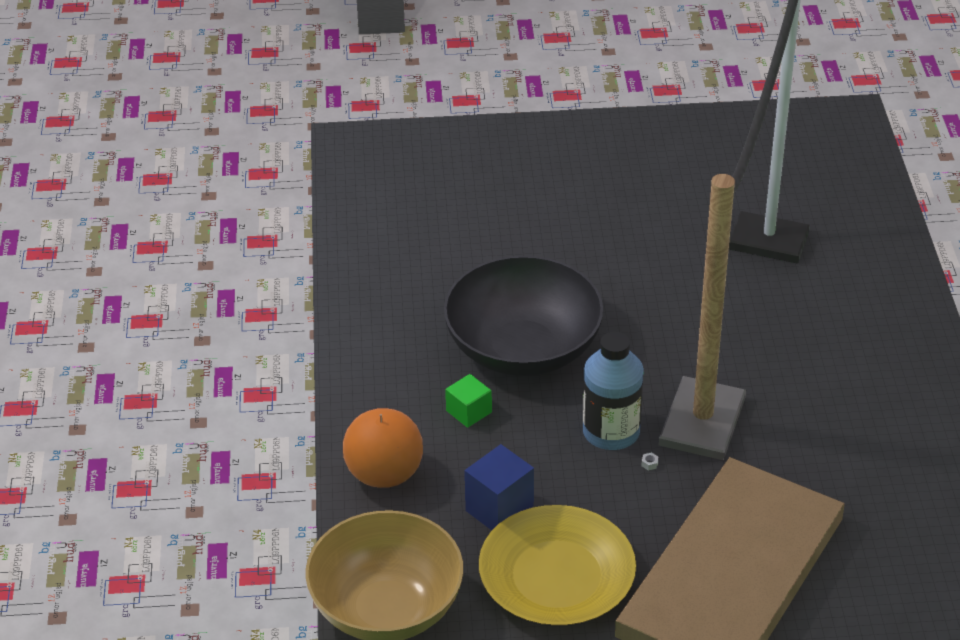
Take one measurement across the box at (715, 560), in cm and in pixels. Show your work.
Real size ≈ 13.5 cm
Edge pixels: (675, 535), (787, 606)
Apparent size = √((787 − 675)² + (606 − 535)²) = 133 px
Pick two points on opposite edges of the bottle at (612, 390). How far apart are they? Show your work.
Real size ≈ 5.9 cm
Edge pixels: (584, 390), (641, 391)
Apparent size = √((641 − 584)² + (391 − 390)²) = 57 px
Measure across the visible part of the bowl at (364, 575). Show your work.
Real size ≈ 15.2 cm
Edge pixels: (305, 575), (461, 575)
Apparent size = 461 − 305 = 156 px
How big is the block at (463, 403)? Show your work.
Real size ≈ 4.9 cm
Edge pixels: (450, 412), (488, 388)
Apparent size = √((488 − 450)² + (412 − 388)²) = 45 px
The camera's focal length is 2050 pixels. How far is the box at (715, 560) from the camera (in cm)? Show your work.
Depth = focal length × real size / apparent size = 2050 × 13.5 / 133 = 208.1 cm
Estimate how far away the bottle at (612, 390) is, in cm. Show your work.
Depth = focal length × real size / apparent size = 2050 × 5.9 / 57 = 212.2 cm
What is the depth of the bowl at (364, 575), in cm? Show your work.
Depth = focal length × real size / apparent size = 2050 × 15.2 / 156 = 199.7 cm
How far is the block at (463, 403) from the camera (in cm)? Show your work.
Depth = focal length × real size / apparent size = 2050 × 4.9 / 45 = 223.2 cm
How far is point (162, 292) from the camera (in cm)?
334.2
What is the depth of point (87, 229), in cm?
346.3
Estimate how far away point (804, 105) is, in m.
2.62
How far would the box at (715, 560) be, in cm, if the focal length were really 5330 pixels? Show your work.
Depth = focal length × real size / apparent size = 5330 × 13.5 / 133 = 541.0 cm
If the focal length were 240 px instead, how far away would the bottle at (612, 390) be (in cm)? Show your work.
Depth = focal length × real size / apparent size = 240 × 5.9 / 57 = 24.8 cm
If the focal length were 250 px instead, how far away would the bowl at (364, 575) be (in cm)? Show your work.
Depth = focal length × real size / apparent size = 250 × 15.2 / 156 = 24.4 cm
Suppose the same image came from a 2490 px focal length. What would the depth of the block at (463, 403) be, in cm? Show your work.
Depth = focal length × real size / apparent size = 2490 × 4.9 / 45 = 271.1 cm
